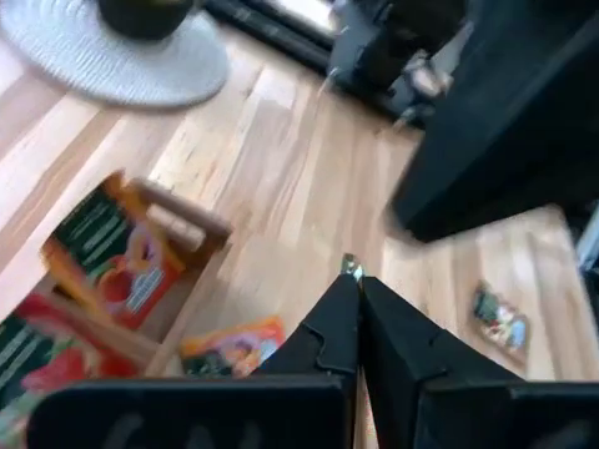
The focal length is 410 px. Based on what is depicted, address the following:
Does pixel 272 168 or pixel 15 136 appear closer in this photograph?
pixel 15 136

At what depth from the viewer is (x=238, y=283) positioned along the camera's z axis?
31.8cm

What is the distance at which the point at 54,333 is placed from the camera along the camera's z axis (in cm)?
21.5

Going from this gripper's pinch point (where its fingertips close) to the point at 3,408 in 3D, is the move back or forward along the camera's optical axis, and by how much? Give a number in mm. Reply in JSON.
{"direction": "forward", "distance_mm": 86}

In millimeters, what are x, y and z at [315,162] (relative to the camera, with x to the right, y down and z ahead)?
(17, -64, 423)

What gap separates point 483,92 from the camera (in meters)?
0.092

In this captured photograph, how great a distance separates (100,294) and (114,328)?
0.022m

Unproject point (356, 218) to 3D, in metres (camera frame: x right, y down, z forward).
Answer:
(0.058, -0.006, 0.405)

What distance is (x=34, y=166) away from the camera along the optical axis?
0.992ft

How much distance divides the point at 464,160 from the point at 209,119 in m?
0.338

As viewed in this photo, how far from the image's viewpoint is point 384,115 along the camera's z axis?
51.8 centimetres

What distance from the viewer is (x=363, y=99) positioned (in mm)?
506

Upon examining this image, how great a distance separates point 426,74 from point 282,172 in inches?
12.09

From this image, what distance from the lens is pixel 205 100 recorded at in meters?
0.405

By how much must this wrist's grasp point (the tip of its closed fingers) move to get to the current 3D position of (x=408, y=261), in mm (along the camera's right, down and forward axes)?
(93, 17, 296)

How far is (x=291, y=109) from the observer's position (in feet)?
1.487

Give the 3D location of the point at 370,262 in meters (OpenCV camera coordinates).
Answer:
(0.068, 0.036, 0.383)

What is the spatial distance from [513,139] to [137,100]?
34.6cm

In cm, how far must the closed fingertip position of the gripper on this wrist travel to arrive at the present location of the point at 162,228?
20.1

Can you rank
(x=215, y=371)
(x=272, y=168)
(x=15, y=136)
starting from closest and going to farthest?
1. (x=215, y=371)
2. (x=15, y=136)
3. (x=272, y=168)

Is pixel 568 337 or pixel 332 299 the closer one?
pixel 332 299

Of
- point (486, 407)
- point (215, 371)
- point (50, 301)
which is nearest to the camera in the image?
point (486, 407)

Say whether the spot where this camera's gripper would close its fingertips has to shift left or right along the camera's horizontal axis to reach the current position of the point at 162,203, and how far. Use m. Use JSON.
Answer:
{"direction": "left", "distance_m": 0.102}

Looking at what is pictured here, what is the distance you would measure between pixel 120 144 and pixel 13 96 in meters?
0.082

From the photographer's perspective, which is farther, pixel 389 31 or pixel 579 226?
pixel 579 226

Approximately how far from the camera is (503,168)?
91mm

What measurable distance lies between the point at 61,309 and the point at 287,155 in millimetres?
252
